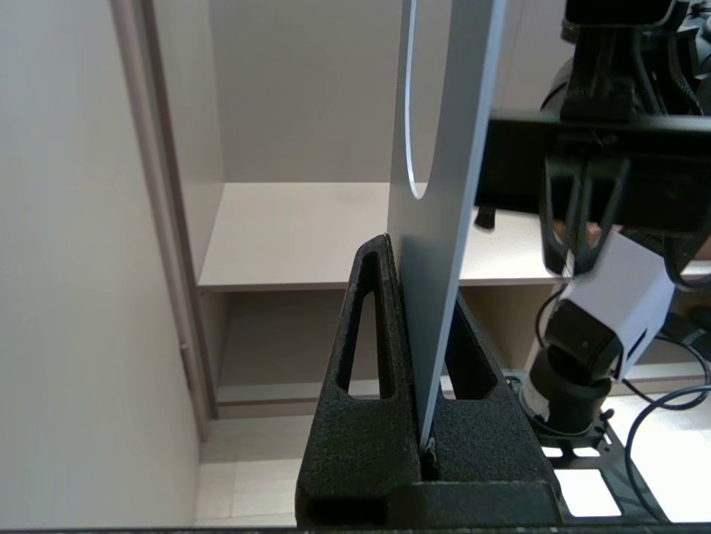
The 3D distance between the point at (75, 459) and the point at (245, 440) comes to 693 mm.
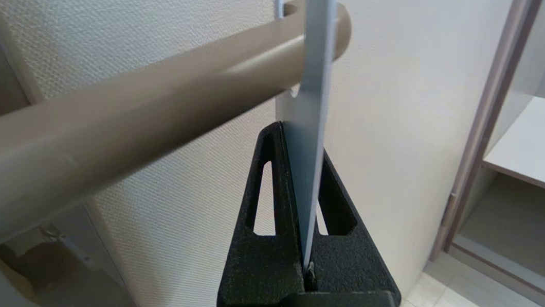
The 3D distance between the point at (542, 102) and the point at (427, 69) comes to 954 mm.
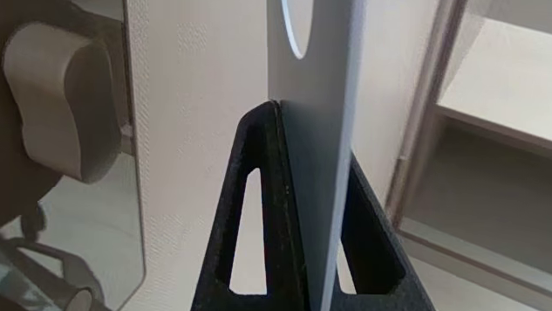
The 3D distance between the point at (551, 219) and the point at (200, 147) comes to 1281 mm.
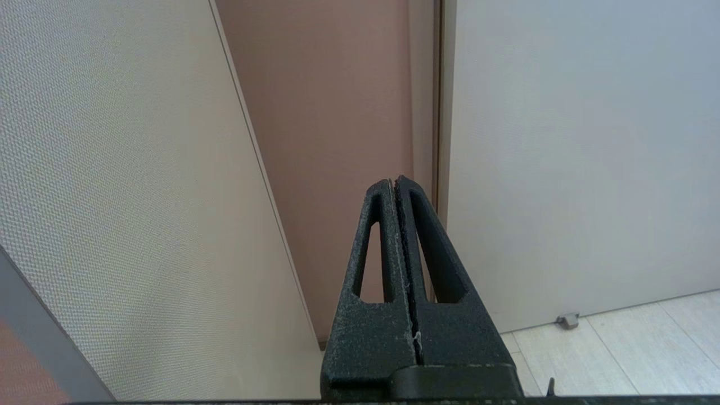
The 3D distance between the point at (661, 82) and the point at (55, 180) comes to 720 mm.
